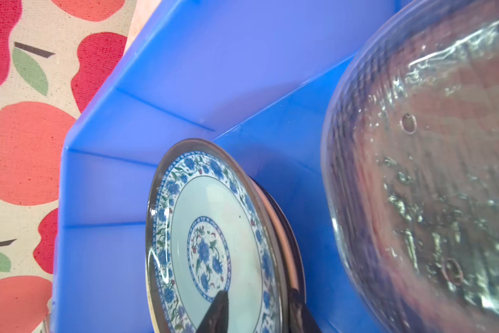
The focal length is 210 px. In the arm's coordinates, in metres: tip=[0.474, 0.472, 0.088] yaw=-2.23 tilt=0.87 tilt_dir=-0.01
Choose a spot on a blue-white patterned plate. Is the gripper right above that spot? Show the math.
Blue-white patterned plate: at (212, 249)
Where the gripper would land: (270, 292)
Error right in the picture ≈ -0.055 m
Error up in the picture ≈ 0.016 m
Picture right, in the arm's axes = (cos(yaw), sin(yaw)) = (cos(-2.23), sin(-2.23)) = (-0.612, -0.790)
Picture up, in the arm's axes = (-sin(yaw), cos(yaw)) = (0.790, -0.612)
Move = error right × picture right + error up × picture up = -0.055 × (-0.612, -0.790) + 0.016 × (0.790, -0.612) = (0.046, 0.034) m
Target = tip + move = (0.474, 0.472) + (0.046, 0.034) = (0.520, 0.506) m
Distance to move = √(0.046² + 0.034²) = 0.057 m
Lined up (within 0.02 m)? 0.057 ≥ 0.02, so no
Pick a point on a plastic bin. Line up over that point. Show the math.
Plastic bin: at (179, 65)
Where the gripper would land: (270, 292)
Error right in the picture ≈ -0.038 m
Error up in the picture ≈ 0.116 m
Picture right, in the arm's axes = (cos(yaw), sin(yaw)) = (cos(-2.23), sin(-2.23)) = (-0.612, -0.790)
Picture up, in the arm's axes = (-sin(yaw), cos(yaw)) = (0.790, -0.612)
Move = error right × picture right + error up × picture up = -0.038 × (-0.612, -0.790) + 0.116 × (0.790, -0.612) = (0.115, -0.041) m
Target = tip + move = (0.474, 0.472) + (0.115, -0.041) = (0.589, 0.431) m
Distance to move = √(0.115² + (-0.041)²) = 0.122 m
Lined up before the move (within 0.02 m)? 0.122 ≥ 0.02, so no
